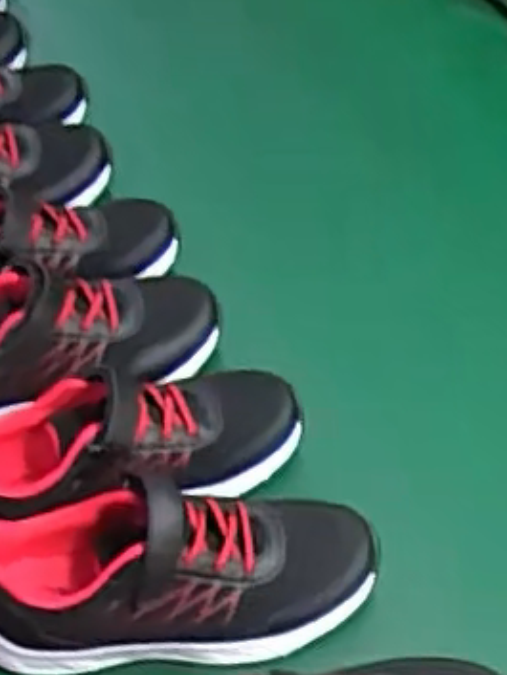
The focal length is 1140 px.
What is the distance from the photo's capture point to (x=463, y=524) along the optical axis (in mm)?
1369

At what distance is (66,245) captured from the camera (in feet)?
2.70

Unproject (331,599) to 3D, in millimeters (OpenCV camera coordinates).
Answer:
(45, 152, 657)

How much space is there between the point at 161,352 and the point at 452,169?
72.8 cm

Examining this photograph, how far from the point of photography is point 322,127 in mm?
1625

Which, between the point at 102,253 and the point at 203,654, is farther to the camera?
the point at 102,253

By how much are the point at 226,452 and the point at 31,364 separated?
0.14m

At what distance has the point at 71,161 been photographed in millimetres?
902

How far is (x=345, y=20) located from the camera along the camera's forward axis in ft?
4.84

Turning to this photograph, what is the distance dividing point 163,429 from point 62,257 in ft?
0.56

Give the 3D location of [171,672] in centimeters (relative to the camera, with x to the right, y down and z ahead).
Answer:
(-4.8, 19.9, 66.3)

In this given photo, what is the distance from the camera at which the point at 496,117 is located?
4.205 ft

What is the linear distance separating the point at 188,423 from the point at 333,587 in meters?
0.14

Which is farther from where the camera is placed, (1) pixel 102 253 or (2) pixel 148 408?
(1) pixel 102 253

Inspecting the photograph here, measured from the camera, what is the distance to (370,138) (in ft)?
5.04

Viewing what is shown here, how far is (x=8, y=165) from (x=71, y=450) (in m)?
0.29

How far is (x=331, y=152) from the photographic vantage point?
1.63 metres

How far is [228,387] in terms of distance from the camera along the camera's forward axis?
0.76 metres

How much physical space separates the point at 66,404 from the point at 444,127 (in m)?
0.80

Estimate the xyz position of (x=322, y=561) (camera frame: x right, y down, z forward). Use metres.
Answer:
(0.042, 0.135, 0.687)
